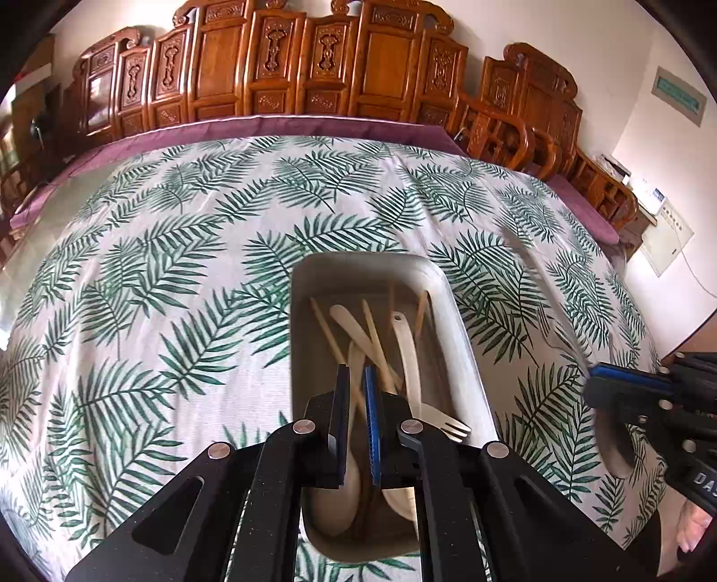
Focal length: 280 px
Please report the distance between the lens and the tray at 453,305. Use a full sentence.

The tray at 453,305 is at a depth of 19.9cm.

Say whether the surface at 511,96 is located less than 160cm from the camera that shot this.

Yes.

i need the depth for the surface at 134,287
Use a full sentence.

From the viewpoint of this photo, the surface at 134,287 is 22.1cm away.

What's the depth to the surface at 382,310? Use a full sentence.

The distance between the lens and the surface at 382,310 is 23.6cm.

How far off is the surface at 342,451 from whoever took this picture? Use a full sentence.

Relative to the camera, the surface at 342,451 sits at a depth of 7.6cm.

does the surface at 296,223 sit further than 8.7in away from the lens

Yes.

